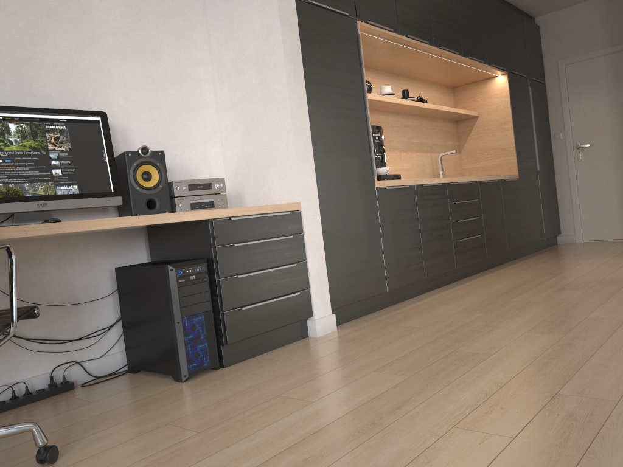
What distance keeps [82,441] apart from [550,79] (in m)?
6.30

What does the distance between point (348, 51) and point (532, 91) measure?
3.46m

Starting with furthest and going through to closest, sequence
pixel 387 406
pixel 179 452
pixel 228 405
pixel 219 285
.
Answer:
pixel 219 285
pixel 228 405
pixel 387 406
pixel 179 452

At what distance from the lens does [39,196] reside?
2335mm

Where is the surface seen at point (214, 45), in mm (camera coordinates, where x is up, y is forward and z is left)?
(1146, 3293, 592)

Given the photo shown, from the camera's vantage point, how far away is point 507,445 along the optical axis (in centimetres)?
143

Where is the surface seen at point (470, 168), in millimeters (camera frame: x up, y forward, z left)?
(705, 5814, -1714)

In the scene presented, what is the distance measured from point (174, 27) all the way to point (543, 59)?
4879 millimetres

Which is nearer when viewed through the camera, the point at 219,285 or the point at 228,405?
the point at 228,405

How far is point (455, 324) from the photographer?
2.89 metres

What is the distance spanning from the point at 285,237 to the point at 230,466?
1.48 meters

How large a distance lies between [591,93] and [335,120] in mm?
4232

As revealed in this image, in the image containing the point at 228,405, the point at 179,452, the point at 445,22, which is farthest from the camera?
the point at 445,22

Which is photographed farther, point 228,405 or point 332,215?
point 332,215

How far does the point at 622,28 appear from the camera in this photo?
5.83 metres

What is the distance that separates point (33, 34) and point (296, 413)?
2.10 m

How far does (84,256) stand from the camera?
2.64 meters

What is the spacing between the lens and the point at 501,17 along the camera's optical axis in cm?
543

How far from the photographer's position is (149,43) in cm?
300

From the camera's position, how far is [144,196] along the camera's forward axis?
2620mm

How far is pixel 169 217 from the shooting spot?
7.61ft

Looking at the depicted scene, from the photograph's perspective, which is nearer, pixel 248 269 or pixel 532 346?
pixel 532 346

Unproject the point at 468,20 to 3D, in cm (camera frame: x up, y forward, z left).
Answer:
(191, 483, -141)
